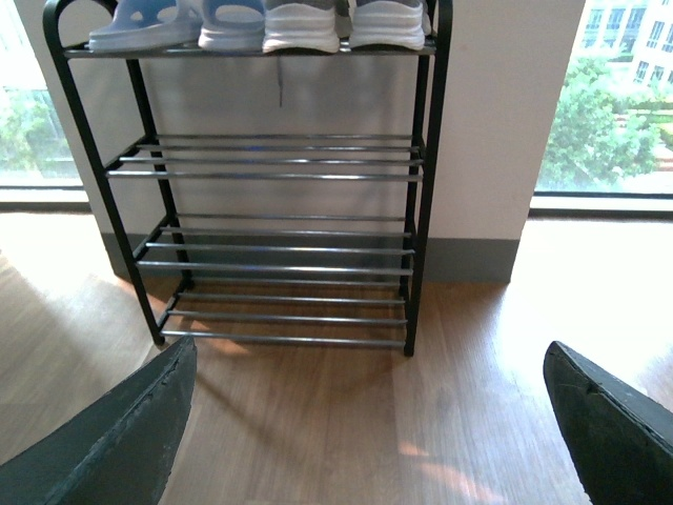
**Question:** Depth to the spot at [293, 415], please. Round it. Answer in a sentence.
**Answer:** The distance between the camera and the spot at [293, 415] comes out to 27 in.

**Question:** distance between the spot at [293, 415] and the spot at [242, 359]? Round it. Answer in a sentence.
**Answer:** Going straight from the spot at [293, 415] to the spot at [242, 359] covers 6 in.

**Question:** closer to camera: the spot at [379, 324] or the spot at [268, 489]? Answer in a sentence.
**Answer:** Of the spot at [379, 324] and the spot at [268, 489], the camera is closer to the spot at [268, 489].

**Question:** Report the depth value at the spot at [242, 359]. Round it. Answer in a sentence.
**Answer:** The spot at [242, 359] sits 31 in from the camera.

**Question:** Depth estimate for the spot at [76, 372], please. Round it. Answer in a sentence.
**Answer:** The spot at [76, 372] has a depth from the camera of 30 in.

